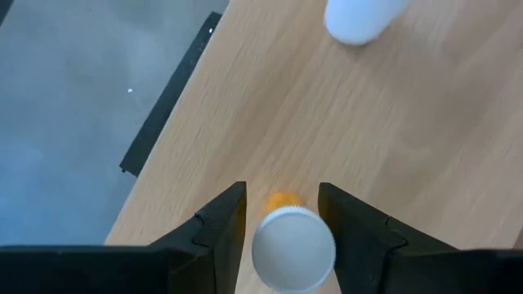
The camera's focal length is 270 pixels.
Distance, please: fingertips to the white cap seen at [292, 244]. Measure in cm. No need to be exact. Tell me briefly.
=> Measured from the fingertips, the white cap seen at [292, 244] is 3 centimetres away.
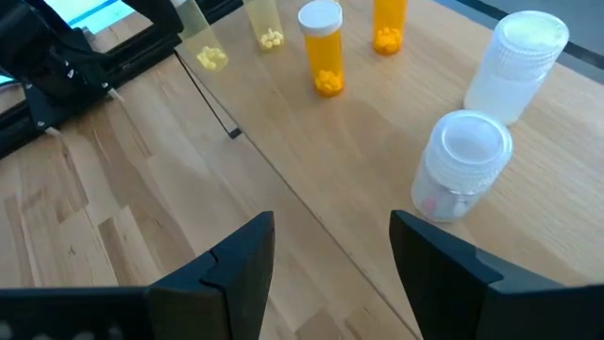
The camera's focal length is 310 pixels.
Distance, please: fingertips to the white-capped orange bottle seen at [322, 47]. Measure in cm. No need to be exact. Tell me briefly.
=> Measured from the fingertips, the white-capped orange bottle seen at [322, 47] is 12 centimetres away.
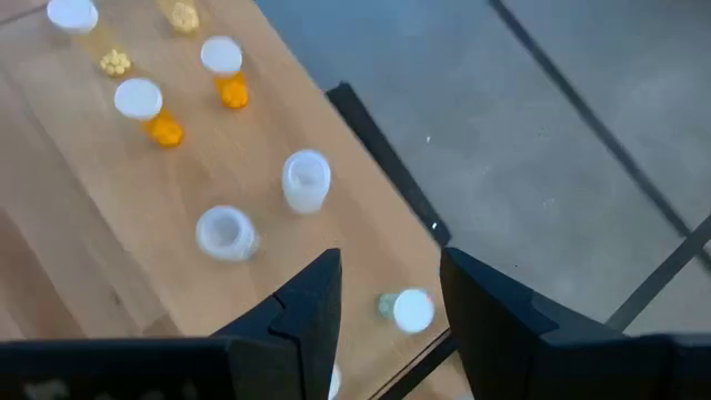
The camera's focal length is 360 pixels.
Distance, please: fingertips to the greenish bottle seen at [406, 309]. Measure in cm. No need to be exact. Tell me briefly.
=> Measured from the fingertips, the greenish bottle seen at [406, 309] is 13 centimetres away.
